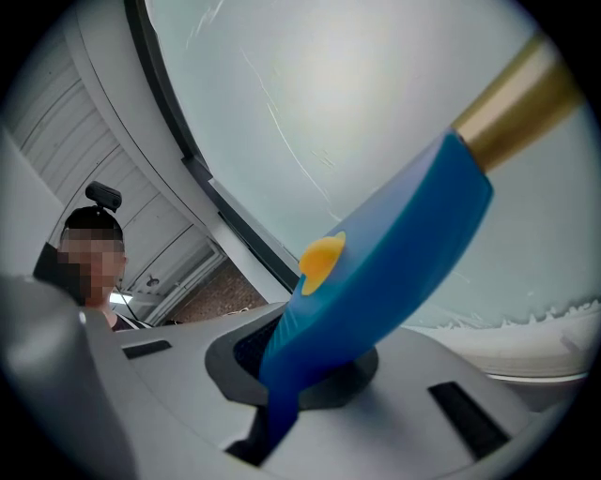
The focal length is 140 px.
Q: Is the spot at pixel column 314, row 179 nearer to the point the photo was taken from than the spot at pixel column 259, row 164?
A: Yes
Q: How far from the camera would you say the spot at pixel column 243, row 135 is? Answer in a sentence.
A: The depth is 28.1 cm.
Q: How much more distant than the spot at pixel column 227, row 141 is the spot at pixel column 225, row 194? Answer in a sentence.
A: It's 37.5 cm deeper.
